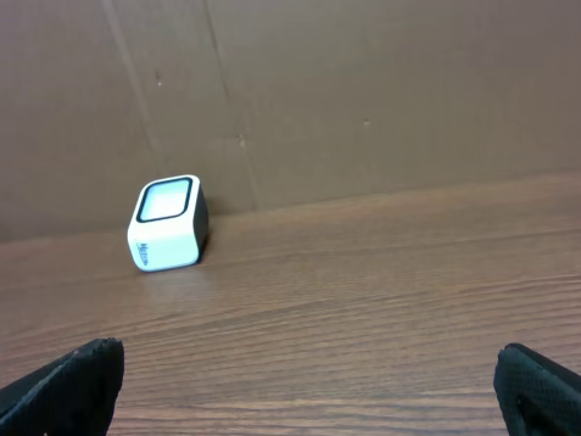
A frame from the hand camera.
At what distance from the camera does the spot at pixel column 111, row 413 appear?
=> Approx. 10 cm.
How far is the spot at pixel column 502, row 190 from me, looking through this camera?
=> Approx. 55 cm.
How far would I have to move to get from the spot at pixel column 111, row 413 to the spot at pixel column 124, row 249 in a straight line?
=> Approx. 57 cm.
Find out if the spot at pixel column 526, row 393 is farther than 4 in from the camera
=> No.
